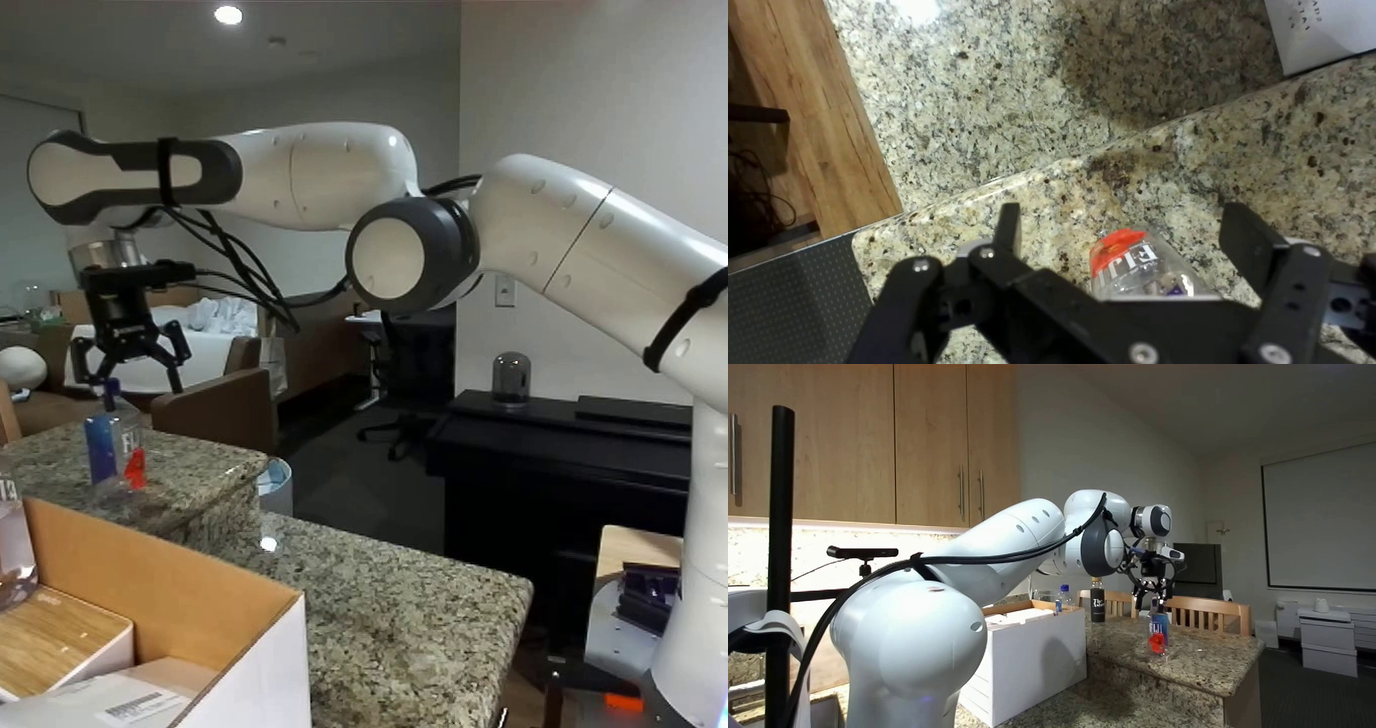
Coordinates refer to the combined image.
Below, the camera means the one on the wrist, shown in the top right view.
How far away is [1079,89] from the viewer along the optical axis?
0.415 meters

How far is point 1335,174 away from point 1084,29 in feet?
0.907

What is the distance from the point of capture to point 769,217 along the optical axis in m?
1.324

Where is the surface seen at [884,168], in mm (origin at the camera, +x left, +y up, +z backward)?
(591, 51, -1288)

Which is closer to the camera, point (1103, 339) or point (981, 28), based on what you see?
point (1103, 339)

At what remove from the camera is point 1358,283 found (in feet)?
0.362

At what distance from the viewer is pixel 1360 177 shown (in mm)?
299

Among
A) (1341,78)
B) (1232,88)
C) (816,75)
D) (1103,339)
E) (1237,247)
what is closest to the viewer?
(1103,339)

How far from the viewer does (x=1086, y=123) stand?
1.373ft

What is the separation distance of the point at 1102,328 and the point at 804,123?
4.957 ft

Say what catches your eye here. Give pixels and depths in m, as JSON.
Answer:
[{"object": "red-marked bottle", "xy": [1128, 265], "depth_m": 0.213}]

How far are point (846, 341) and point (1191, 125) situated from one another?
1485 mm

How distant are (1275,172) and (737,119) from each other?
1.394m

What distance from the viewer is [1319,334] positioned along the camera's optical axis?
0.244 feet

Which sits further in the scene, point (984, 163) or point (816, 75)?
point (816, 75)

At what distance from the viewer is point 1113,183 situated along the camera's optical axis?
308 millimetres

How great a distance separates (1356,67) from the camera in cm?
29.2

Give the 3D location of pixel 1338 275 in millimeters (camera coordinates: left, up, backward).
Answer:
(-85, -28, -111)
